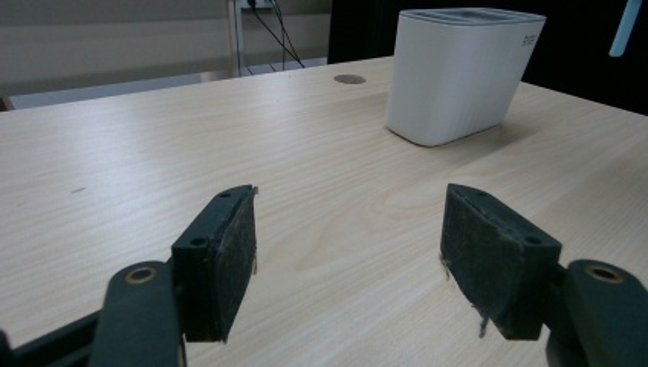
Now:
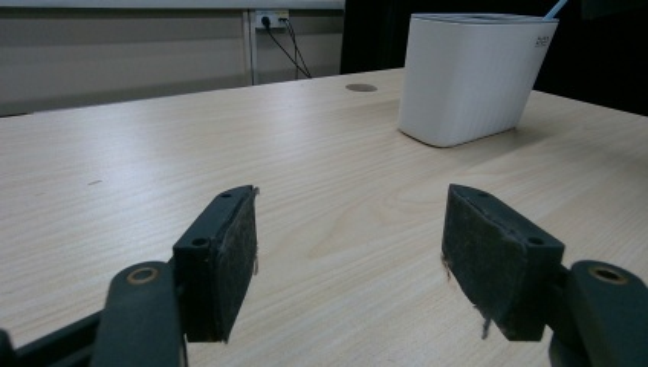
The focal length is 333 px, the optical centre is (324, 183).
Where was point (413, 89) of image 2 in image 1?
[402, 88]
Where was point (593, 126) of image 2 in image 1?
[577, 121]
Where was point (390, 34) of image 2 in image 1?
[379, 16]
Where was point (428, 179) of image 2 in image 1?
[416, 181]
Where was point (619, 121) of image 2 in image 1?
[602, 116]
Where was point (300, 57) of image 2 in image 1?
[287, 38]
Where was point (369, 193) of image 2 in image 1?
[357, 197]
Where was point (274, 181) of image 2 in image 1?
[263, 185]
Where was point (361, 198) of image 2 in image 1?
[350, 203]
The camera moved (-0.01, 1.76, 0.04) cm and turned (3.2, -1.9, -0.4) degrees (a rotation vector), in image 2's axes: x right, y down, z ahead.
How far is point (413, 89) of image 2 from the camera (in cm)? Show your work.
Same point in image 1: (402, 88)
Lens distortion: small
Without the rotation = (402, 88) rotated by (-3.2, 1.9, 0.4) degrees = (413, 108)
Disparity in y = 108 − 89 = 19 px
Pixels from centre = 108 − 183 = -75 px
Depth = (focal length × move down − pixels from centre × move ahead) / disparity = (333 × 1.76 − (-75) × 0.04) / 19 = (586.08 − (-3)) / 19 = 589.08 / 19 = 31.0 cm
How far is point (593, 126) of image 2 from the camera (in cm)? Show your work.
Same point in image 1: (577, 121)
Lens distortion: small
Without the rotation = (577, 121) rotated by (-3.2, 1.9, 0.4) degrees = (593, 141)
Disparity in y = 141 − 126 = 15 px
Pixels from centre = 141 − 183 = -42 px
Depth = (focal length × move down − pixels from centre × move ahead) / disparity = (333 × 1.76 − (-42) × 0.04) / 15 = (586.08 − (-1.68)) / 15 = 587.76 / 15 = 39.2 cm
